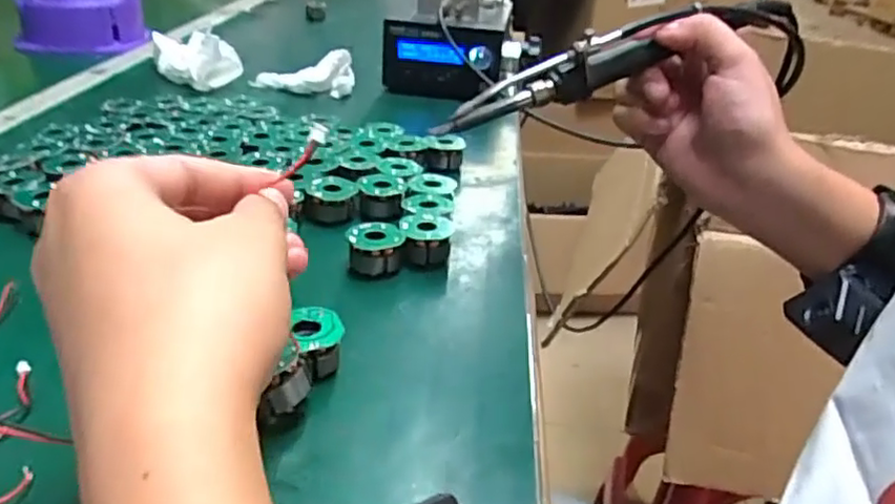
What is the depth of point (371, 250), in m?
0.366
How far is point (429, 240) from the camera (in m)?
0.384
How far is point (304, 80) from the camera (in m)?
0.649
